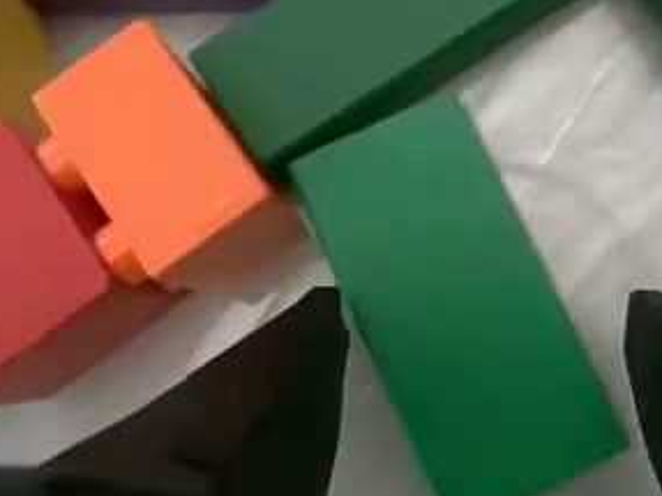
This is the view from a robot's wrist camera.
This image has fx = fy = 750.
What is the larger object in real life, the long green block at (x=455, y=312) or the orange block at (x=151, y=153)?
the long green block
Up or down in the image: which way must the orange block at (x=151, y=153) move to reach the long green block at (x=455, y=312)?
down
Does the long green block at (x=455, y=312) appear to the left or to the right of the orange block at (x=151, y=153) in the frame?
right
